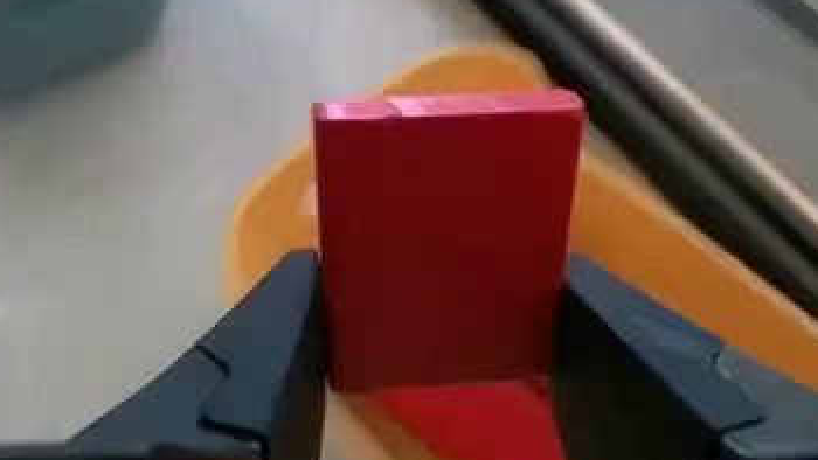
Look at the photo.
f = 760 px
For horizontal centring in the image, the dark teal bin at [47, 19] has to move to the right.
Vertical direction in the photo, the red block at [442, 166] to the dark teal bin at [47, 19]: up.
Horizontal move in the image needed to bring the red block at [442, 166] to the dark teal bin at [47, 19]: left.
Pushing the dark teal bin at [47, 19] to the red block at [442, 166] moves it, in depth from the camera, closer
